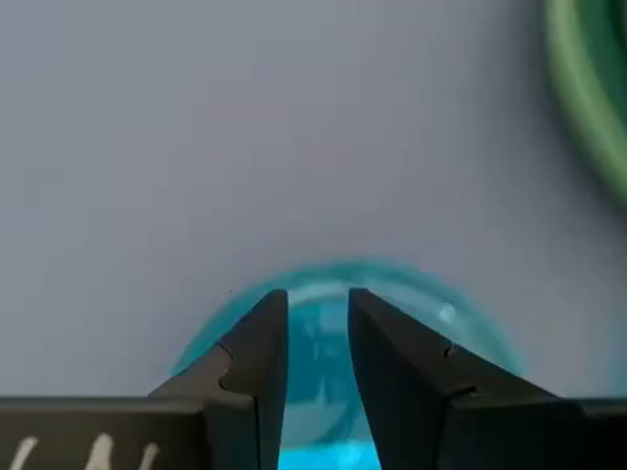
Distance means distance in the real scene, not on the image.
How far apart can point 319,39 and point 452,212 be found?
10.3 cm

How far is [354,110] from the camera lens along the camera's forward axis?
20.2cm

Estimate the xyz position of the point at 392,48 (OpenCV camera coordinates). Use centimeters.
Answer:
(3.8, -9.1, 21.2)

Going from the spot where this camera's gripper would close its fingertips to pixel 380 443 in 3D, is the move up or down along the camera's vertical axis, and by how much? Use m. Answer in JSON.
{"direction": "down", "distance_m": 0.020}

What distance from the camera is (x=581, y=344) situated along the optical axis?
206 millimetres

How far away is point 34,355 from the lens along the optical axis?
0.154 meters

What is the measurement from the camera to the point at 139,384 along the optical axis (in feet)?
0.528

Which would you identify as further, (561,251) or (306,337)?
(561,251)

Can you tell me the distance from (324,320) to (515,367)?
0.297ft

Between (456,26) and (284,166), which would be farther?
(456,26)

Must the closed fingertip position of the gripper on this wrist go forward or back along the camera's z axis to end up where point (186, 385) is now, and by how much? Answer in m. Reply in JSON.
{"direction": "back", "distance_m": 0.052}

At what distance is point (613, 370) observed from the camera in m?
0.206

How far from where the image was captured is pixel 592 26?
7.33 inches

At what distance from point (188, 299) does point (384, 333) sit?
4.41 inches

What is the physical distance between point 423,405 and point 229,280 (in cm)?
12.3

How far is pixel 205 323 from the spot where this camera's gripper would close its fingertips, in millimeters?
77

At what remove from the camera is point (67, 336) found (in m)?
0.158

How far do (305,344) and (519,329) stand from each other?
0.100m

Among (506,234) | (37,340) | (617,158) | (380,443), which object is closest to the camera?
(380,443)

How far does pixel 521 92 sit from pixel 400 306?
0.421ft

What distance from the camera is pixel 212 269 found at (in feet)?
0.574

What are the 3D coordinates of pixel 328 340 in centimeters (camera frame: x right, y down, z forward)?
(0.6, 4.4, 17.9)

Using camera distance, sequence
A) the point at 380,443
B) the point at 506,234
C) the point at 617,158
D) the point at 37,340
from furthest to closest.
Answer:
the point at 506,234 > the point at 617,158 > the point at 37,340 > the point at 380,443

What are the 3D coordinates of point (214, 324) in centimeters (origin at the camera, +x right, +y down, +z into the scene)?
(-4.1, 3.7, 17.1)

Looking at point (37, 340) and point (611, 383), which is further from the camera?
point (611, 383)

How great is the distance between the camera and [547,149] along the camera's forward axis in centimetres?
22.1

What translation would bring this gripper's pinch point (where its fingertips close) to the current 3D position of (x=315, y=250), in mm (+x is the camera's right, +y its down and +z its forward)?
(0, -14, 76)
